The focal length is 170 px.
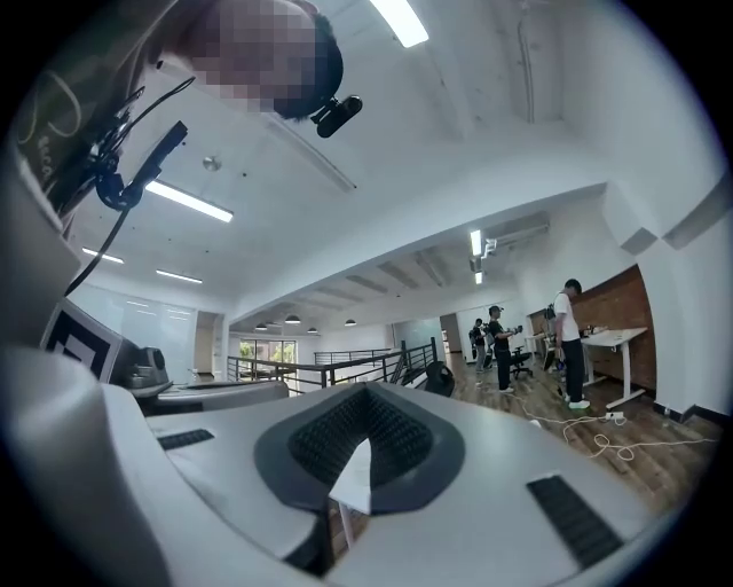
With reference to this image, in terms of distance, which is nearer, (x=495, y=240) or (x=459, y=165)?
(x=459, y=165)

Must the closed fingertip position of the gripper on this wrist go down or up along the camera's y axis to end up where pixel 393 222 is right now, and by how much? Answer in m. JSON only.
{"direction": "up", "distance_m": 0.771}

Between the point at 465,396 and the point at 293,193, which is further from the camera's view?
the point at 465,396

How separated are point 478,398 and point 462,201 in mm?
2980

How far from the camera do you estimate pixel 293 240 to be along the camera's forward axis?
2809 millimetres

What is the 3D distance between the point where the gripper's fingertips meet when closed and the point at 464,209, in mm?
1649

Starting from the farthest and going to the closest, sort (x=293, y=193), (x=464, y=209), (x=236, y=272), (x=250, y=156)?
1. (x=236, y=272)
2. (x=293, y=193)
3. (x=250, y=156)
4. (x=464, y=209)

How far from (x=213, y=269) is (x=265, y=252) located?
6.664ft

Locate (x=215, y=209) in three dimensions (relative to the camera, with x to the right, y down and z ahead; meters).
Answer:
(-1.691, -0.952, 1.482)

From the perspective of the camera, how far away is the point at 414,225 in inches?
60.70

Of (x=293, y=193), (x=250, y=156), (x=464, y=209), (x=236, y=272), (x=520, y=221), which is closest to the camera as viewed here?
(x=464, y=209)

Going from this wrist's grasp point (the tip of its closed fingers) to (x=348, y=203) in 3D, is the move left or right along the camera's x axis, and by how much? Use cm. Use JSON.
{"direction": "left", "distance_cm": 21.5}

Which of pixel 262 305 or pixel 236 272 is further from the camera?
pixel 236 272

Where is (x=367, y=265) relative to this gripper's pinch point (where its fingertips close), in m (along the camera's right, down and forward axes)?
(0.025, -0.360, 1.780)

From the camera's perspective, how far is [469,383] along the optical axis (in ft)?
10.462

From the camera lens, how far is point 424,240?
1.480m

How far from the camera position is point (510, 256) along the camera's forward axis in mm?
3754

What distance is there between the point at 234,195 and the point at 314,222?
1.329 m

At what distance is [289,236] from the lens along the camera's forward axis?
9.658ft

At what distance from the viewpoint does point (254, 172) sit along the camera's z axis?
176.8 centimetres

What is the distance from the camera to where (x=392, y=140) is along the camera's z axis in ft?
5.112

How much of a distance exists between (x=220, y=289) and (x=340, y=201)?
4.525 m

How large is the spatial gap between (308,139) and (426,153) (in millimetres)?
1317

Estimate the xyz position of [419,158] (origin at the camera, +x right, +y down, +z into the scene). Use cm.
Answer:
(61.4, -152.3, 162.5)

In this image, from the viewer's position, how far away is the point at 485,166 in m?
1.203

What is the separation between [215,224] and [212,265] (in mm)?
1837

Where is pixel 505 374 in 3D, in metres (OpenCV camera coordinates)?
(2.548, 1.472, 2.471)
